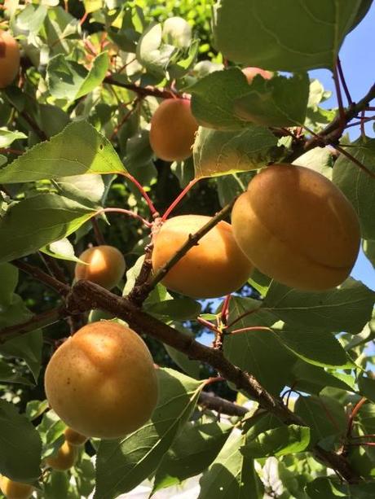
object width the apricot @ column 297, row 228: 4 centimetres
nearest to cam (the apricot @ column 297, row 228|the brown branch @ column 199, row 353): the apricot
